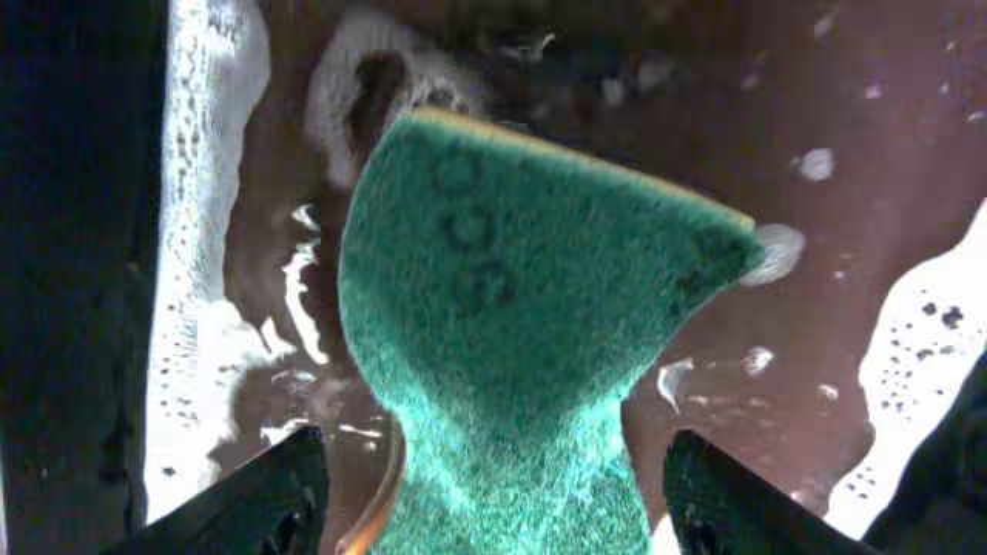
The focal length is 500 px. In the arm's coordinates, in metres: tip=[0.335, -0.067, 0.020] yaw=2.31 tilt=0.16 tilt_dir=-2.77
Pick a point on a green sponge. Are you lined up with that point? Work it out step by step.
Green sponge: at (535, 261)
Going straight down, the gripper lands at: (493, 455)
Error right in the picture ≈ 0.006 m
Error up in the picture ≈ 0.039 m
Picture right, in the arm's axes = (cos(yaw), sin(yaw)) = (cos(2.31), sin(2.31)) = (-0.674, 0.739)
Picture up, in the arm's axes = (-sin(yaw), cos(yaw)) = (-0.739, -0.674)
Move = error right × picture right + error up × picture up = 0.006 × (-0.674, 0.739) + 0.039 × (-0.739, -0.674) = (-0.033, -0.022) m
Target = tip + move = (0.335, -0.067) + (-0.033, -0.022) = (0.302, -0.089) m
Length of the move = √((-0.033)² + (-0.022)²) = 0.040 m
Lined up (within 0.02 m)? 0.040 ≥ 0.02, so no
